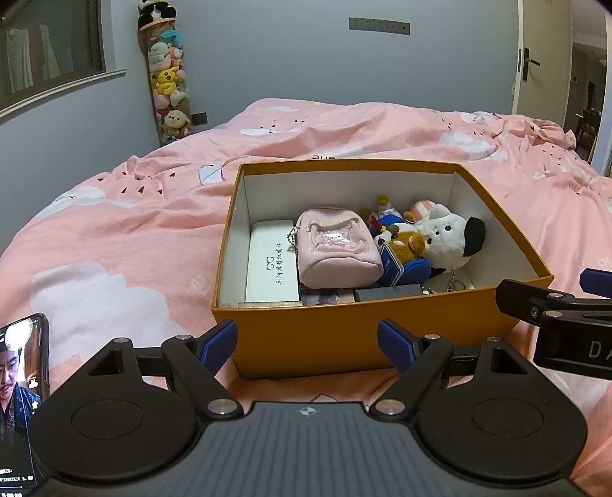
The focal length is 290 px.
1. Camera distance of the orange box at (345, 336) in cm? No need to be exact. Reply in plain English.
In camera coordinates, the orange box at (345, 336) has a depth of 19 cm.
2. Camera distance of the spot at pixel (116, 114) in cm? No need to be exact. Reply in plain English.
In camera coordinates, the spot at pixel (116, 114) has a depth of 129 cm.
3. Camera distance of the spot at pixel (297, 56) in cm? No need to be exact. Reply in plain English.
In camera coordinates, the spot at pixel (297, 56) has a depth of 159 cm.
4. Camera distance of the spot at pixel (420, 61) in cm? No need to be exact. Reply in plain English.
In camera coordinates, the spot at pixel (420, 61) has a depth of 152 cm.
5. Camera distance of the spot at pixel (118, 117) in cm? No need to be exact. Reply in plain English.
In camera coordinates, the spot at pixel (118, 117) has a depth of 132 cm.
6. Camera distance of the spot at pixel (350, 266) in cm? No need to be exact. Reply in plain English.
In camera coordinates, the spot at pixel (350, 266) has a depth of 28 cm.
